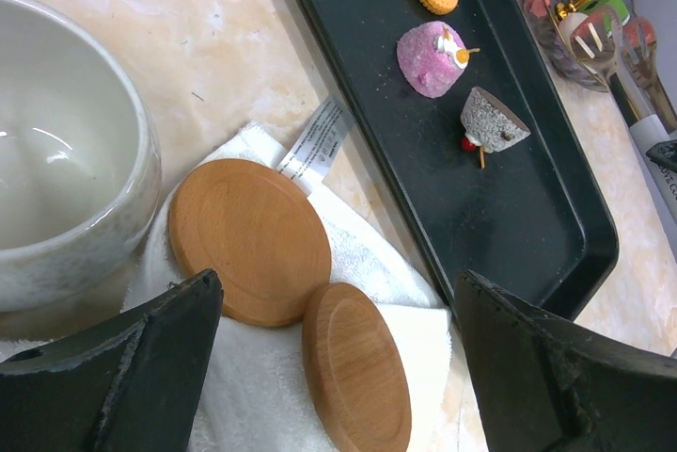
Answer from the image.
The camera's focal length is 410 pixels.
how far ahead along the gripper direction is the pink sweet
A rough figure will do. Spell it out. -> Twenty centimetres
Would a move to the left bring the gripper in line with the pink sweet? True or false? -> False
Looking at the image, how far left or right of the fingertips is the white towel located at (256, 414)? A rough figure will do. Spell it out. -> Three centimetres left
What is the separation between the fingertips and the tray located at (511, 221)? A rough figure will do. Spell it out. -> Twenty-five centimetres
